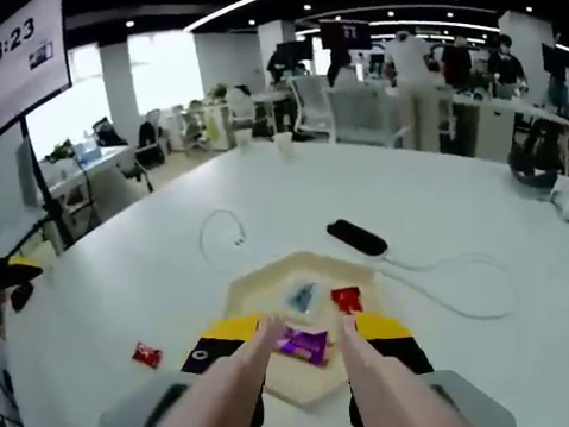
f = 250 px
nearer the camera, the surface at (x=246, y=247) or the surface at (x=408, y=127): The surface at (x=246, y=247)
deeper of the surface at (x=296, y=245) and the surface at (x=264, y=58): The surface at (x=264, y=58)
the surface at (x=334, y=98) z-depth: 1.5 metres
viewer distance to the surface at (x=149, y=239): 0.5 metres
